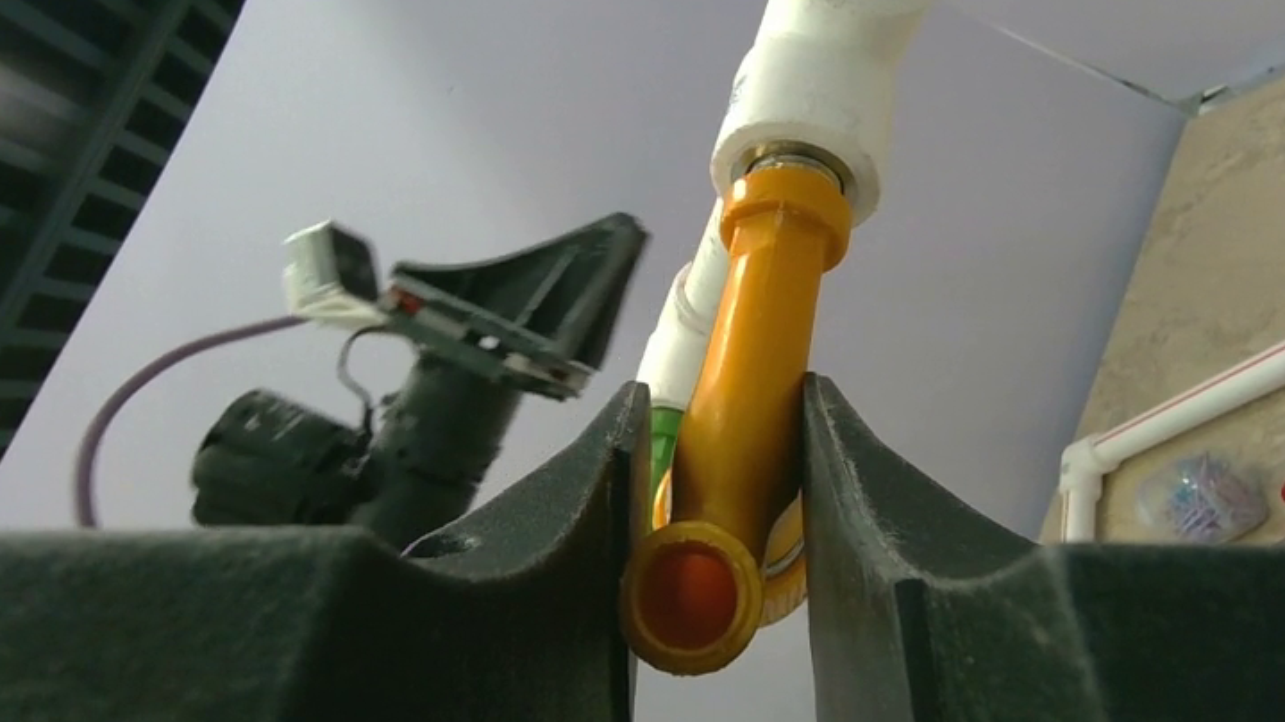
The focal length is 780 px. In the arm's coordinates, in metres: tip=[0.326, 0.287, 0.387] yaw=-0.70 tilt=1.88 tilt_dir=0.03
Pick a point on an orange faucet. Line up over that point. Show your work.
Orange faucet: at (749, 376)
Where the gripper would land: right of the picture
Gap right in the picture ≈ 0.006 m, after correcting for the viewing angle (in raw pixels, the point is left of the landing spot)
Gap up in the picture ≈ -0.013 m
Picture right, in the arm's axes = (cos(yaw), sin(yaw)) = (cos(-0.70), sin(-0.70)) = (0.765, -0.644)
Picture up, in the arm's axes = (-sin(yaw), cos(yaw)) = (0.644, 0.765)
Move = gap right × picture right + gap up × picture up = 0.006 × (0.765, -0.644) + (-0.013) × (0.644, 0.765) = (-0.004, -0.014) m
New position = tip + move = (0.326, 0.287) + (-0.004, -0.014) = (0.322, 0.273) m
Length of the move = √((-0.004)² + (-0.014)²) = 0.015 m
Lined up before the move (within 0.02 m)? 0.015 < 0.02, so yes
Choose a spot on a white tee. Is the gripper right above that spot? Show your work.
White tee: at (821, 70)
Where the gripper would land: right of the picture
Gap right in the picture ≈ 0.073 m, after correcting for the viewing angle (in raw pixels, the point is left of the landing spot)
Gap up in the picture ≈ 0.027 m
Picture right, in the arm's axes = (cos(yaw), sin(yaw)) = (cos(-0.70), sin(-0.70)) = (0.765, -0.644)
Picture up, in the arm's axes = (-sin(yaw), cos(yaw)) = (0.644, 0.765)
Move = gap right × picture right + gap up × picture up = 0.073 × (0.765, -0.644) + 0.027 × (0.644, 0.765) = (0.073, -0.026) m
New position = tip + move = (0.326, 0.287) + (0.073, -0.026) = (0.399, 0.261) m
Length of the move = √(0.073² + (-0.026)²) = 0.077 m
Lined up (within 0.02 m)? 0.077 ≥ 0.02, so no
